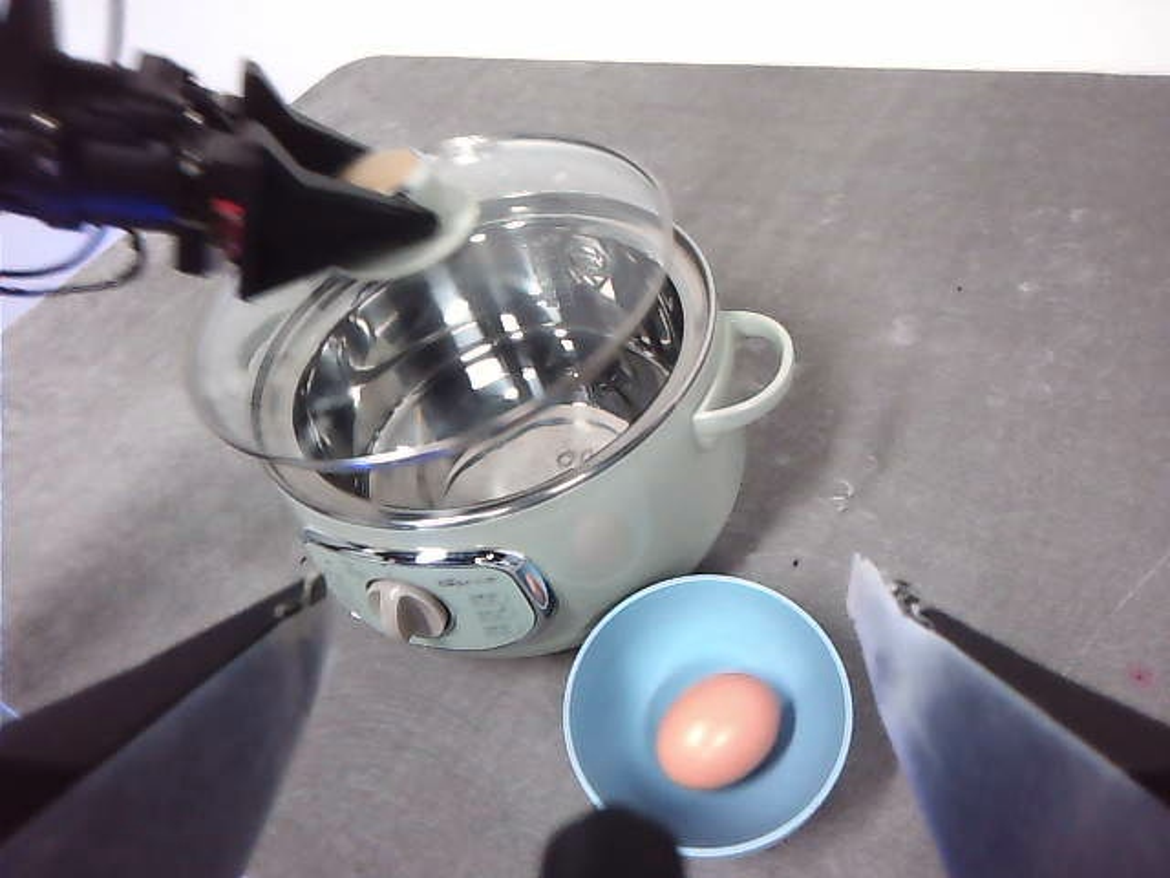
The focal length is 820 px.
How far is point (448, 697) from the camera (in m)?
0.434
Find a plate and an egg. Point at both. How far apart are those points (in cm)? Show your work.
Plate: at (604, 686), depth ≈ 38.1 cm
Egg: at (717, 730), depth ≈ 35.4 cm
Difference across the image ≈ 5.0 cm
Depth difference = 38.1 - 35.4 = 2.7 cm
Total distance = √(difference across the image² + depth difference²) = √(5.0² + 2.7²) = 5.7 cm
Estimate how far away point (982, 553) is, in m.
0.423
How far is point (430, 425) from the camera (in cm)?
48.9
